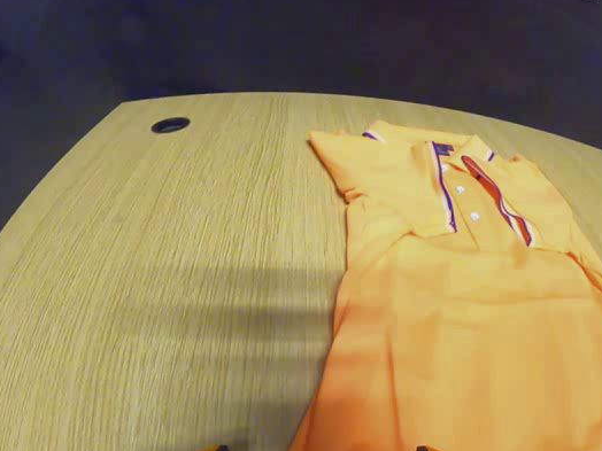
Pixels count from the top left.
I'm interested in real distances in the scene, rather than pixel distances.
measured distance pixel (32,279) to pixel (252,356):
229 mm
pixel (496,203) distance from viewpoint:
357 mm
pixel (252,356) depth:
223 mm
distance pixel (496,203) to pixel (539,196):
71 mm
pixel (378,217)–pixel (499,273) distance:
118 mm
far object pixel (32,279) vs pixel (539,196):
pixel (539,196)
